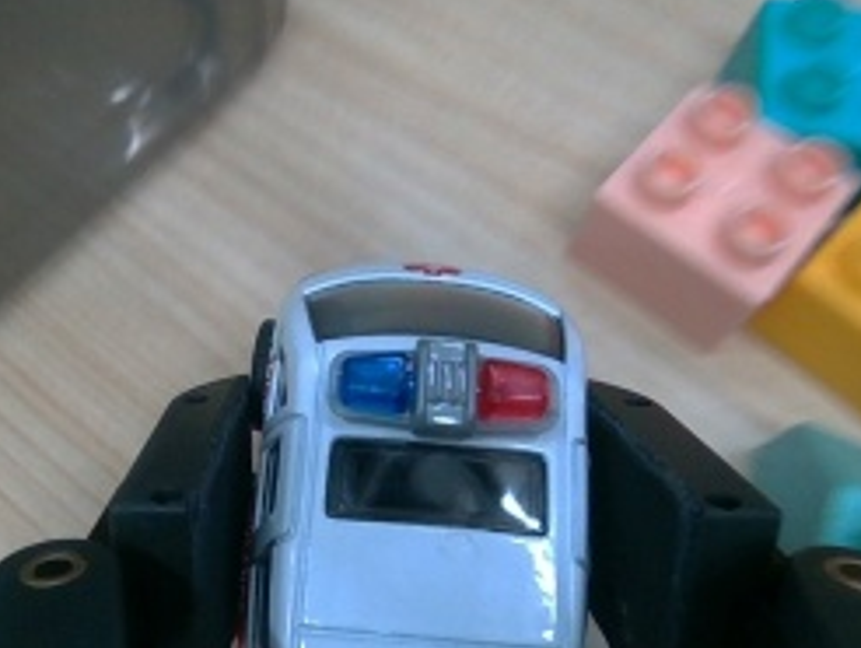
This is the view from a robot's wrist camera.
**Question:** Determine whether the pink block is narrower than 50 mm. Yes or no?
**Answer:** yes

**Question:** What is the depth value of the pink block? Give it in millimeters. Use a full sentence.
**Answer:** The camera sees the pink block at a depth of 123 mm.

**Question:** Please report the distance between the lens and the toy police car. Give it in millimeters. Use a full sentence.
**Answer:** As far as I can tell, the toy police car is 78 mm from the camera.

